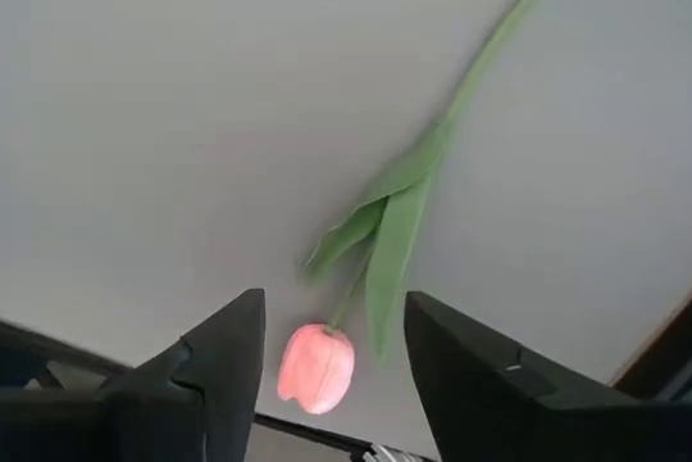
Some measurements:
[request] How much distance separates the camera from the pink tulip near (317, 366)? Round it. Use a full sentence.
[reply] The distance from the camera to the pink tulip near (317, 366) comes out to 8 in.
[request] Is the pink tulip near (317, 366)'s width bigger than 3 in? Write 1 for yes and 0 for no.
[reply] 0
